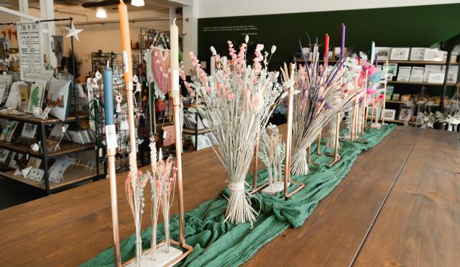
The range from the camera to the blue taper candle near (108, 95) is 127 cm.
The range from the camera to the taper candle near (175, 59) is 146 cm.
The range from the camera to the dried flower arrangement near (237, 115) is 167 cm.
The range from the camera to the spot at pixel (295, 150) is 231 cm.
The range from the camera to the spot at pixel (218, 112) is 168 cm.
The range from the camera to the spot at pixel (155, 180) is 140 cm.
